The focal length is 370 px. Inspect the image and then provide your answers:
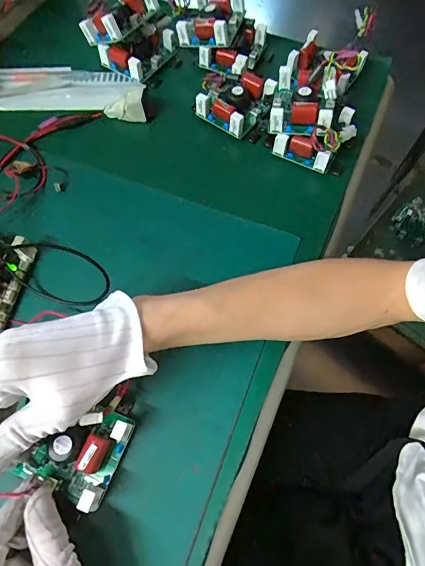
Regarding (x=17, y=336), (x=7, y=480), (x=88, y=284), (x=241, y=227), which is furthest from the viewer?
(x=241, y=227)

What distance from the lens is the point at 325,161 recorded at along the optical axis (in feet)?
1.380

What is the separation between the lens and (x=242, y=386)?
1.124ft

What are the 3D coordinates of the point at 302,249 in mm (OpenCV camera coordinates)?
(129, -48, 523)

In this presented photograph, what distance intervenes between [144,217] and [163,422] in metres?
0.228

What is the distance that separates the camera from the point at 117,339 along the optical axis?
253mm

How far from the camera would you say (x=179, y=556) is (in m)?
0.285

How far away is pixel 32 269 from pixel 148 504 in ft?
0.828

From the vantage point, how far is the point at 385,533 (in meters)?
0.448

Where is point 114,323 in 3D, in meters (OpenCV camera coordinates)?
(-0.069, 0.029, 0.257)

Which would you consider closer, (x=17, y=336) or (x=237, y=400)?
(x=17, y=336)

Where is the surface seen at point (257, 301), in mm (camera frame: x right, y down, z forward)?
(38, 16, 308)

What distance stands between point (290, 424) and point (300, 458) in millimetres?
48

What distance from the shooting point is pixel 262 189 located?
1.641 feet

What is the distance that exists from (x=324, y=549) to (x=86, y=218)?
19.46 inches

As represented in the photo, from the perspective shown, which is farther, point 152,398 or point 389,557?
point 389,557

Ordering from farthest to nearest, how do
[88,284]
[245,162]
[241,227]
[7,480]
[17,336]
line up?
1. [245,162]
2. [241,227]
3. [88,284]
4. [7,480]
5. [17,336]

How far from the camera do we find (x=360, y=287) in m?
0.318

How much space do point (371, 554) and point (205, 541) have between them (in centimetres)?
27.4

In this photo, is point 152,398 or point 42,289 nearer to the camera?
point 152,398

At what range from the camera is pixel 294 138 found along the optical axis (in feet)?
1.407

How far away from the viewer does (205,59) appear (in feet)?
1.668

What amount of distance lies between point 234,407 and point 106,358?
0.142m
